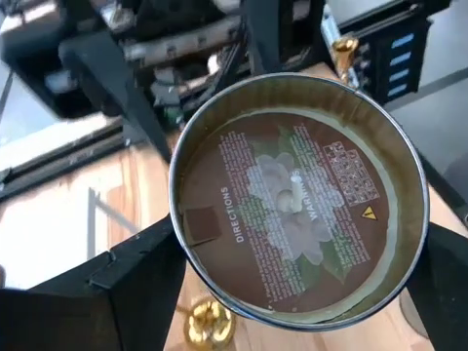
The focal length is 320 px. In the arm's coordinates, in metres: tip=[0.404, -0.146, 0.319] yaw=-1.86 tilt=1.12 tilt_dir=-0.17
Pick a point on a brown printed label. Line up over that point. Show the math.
Brown printed label: pixel (286, 209)
Where the gripper would land: (293, 233)
Gap right in the picture ~ 0.001 m
Gap up in the picture ~ 0.000 m
Picture right, in the arm's axes = (cos(yaw), sin(yaw)) = (cos(-1.86), sin(-1.86)) = (-0.285, -0.958)
Picture up, in the arm's axes = (-sin(yaw), cos(yaw)) = (0.958, -0.285)
Move = gap right * picture right + gap up * picture up = 0.001 * (-0.285, -0.958) + 0.000 * (0.958, -0.285) = (0.000, -0.001) m
Goal = tip + move = (0.404, -0.146) + (0.000, -0.001) = (0.404, -0.147) m
Length of the move = sqrt(0.000**2 + (-0.001)**2) = 0.001 m
Lined up before moving (within 0.02 m)? 0.001 < 0.02, so yes
